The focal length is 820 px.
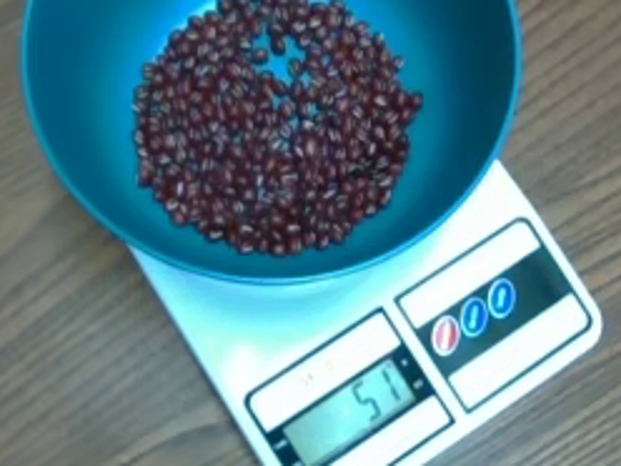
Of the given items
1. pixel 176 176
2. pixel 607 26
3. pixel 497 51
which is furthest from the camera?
pixel 607 26

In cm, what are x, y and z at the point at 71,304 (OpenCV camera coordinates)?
(-10.3, 3.1, 34.9)

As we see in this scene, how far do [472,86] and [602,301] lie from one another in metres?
0.123

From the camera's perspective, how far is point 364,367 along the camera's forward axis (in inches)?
12.92

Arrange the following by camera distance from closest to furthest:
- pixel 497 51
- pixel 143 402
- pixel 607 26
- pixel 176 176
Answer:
pixel 497 51 < pixel 176 176 < pixel 143 402 < pixel 607 26

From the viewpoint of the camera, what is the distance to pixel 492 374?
334mm

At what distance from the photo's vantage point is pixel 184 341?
0.347 meters

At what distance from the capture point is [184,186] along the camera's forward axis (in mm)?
317

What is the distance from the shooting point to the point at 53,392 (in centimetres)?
33.9

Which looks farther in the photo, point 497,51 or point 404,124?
point 404,124

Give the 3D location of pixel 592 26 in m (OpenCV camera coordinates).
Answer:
(0.137, -0.101, 0.398)

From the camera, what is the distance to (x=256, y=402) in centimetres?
32.1

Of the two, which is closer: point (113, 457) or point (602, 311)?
point (113, 457)

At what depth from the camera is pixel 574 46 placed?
1.296ft

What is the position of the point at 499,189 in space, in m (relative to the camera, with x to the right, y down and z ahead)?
(0.081, -0.019, 0.348)

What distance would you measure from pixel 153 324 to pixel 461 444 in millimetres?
140

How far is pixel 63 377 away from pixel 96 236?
0.203 ft

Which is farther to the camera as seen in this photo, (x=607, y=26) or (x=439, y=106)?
(x=607, y=26)

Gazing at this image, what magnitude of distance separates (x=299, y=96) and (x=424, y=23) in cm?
5.8

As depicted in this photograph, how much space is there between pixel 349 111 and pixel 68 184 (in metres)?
0.123

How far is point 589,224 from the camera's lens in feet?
1.216

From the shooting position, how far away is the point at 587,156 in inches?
14.95

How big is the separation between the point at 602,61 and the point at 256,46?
0.172 meters
